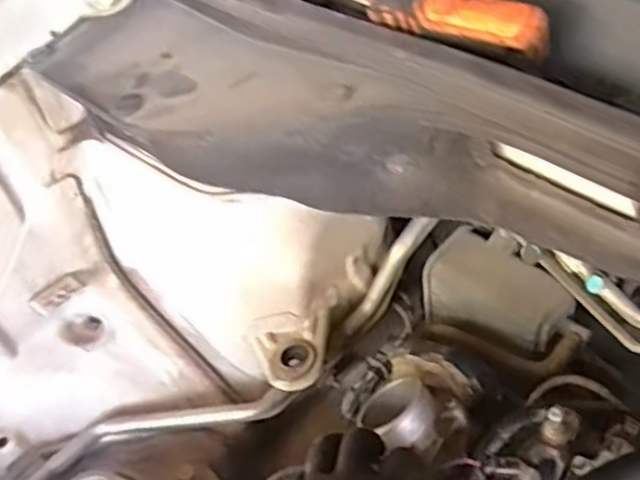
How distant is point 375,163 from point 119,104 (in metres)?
0.180

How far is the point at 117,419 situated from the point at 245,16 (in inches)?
15.77

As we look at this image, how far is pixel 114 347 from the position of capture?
2.291ft

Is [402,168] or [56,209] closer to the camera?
[402,168]

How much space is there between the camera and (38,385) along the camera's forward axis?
675 mm

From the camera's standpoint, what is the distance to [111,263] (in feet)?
2.270

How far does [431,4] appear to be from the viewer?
379mm

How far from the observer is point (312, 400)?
0.759 meters

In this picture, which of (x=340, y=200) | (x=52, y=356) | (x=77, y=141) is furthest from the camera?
(x=52, y=356)

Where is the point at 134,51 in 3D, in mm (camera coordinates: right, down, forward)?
(-135, -141, 530)

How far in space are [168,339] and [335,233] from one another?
0.708 feet

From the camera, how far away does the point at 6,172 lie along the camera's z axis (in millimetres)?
589

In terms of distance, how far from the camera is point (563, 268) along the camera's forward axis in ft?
1.970

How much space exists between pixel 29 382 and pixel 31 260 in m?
0.117

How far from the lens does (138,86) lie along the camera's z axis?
1.622 ft

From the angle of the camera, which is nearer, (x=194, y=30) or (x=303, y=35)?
(x=303, y=35)

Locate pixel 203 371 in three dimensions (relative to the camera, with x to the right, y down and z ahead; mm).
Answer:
(-111, 129, 695)

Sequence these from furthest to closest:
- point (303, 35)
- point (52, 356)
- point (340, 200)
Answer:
1. point (52, 356)
2. point (340, 200)
3. point (303, 35)

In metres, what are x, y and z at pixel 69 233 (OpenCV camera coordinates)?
(-0.222, -0.006, 0.653)

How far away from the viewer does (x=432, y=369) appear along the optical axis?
1.883 ft

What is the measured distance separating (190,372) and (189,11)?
13.52 inches

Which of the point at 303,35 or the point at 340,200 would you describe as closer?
the point at 303,35

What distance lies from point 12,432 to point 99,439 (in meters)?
0.075
